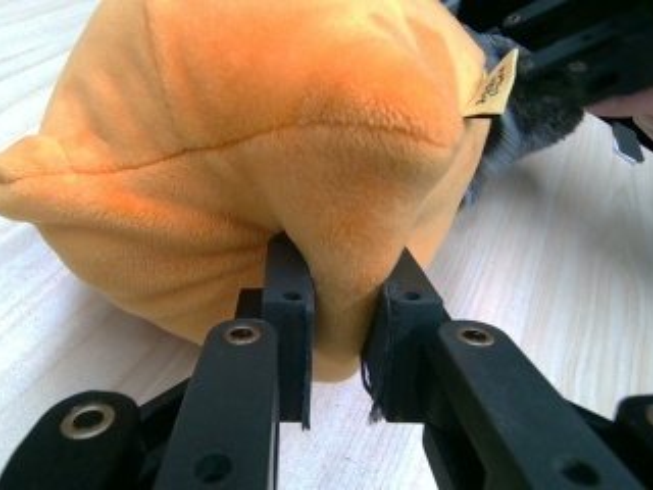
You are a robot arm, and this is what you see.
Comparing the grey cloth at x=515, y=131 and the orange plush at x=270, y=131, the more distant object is the grey cloth.
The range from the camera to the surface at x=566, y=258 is 10.5in.
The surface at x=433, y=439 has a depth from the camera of 3.0in.
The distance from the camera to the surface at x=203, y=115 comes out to 3.9in.
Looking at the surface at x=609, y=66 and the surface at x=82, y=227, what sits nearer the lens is the surface at x=82, y=227.
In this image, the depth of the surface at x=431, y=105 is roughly 2.8in.
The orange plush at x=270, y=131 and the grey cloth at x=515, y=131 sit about 6.8in from each other.
